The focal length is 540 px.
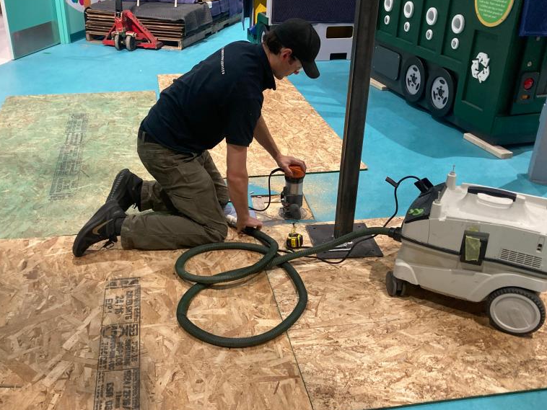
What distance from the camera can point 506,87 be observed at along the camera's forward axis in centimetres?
432

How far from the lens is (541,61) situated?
4264 mm

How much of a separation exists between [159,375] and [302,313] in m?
0.71

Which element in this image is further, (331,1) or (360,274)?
(331,1)

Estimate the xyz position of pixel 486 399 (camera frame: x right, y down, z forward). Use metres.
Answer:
(0.83, 0.76, 2.13)

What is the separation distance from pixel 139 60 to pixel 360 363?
6018 mm

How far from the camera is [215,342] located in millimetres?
2282

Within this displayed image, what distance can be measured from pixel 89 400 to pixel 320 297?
114 cm

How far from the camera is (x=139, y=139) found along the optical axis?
296 cm

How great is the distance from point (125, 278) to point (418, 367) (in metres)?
1.45

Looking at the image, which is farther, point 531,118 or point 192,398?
point 531,118

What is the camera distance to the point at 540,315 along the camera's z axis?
7.69ft

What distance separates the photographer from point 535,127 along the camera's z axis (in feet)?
15.0

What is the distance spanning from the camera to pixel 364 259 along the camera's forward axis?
2.96 meters

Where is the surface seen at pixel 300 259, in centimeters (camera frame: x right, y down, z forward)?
(15, 30, 295)

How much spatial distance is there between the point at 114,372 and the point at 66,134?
299 cm

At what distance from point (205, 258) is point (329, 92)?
12.0 feet

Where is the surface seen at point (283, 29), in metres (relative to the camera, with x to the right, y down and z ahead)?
(0.04, -0.81, 2.50)

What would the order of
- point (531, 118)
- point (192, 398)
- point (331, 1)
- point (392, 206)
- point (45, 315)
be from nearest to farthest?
1. point (192, 398)
2. point (45, 315)
3. point (392, 206)
4. point (531, 118)
5. point (331, 1)

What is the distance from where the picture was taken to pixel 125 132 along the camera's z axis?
15.2 ft

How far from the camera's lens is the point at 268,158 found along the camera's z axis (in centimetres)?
423

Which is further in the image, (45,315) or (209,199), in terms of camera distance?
(209,199)

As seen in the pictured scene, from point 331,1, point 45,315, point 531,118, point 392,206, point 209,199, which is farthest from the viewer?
point 331,1
